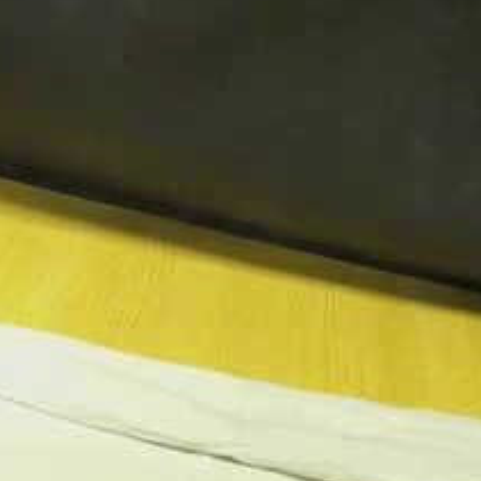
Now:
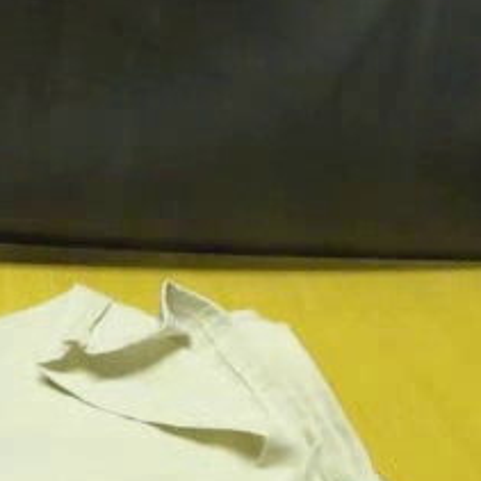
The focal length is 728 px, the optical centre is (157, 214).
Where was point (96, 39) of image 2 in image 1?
out of view
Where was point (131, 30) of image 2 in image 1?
out of view
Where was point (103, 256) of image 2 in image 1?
out of view
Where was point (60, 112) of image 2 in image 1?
out of view
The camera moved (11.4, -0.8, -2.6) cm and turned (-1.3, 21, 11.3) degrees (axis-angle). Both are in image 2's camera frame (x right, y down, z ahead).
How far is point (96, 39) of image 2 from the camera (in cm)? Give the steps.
Same point in image 1: out of view, so can't triangulate
Depth by eye: about 43.0 cm
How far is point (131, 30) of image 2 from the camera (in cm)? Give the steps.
Same point in image 1: out of view, so can't triangulate
Depth by eye: about 43.0 cm
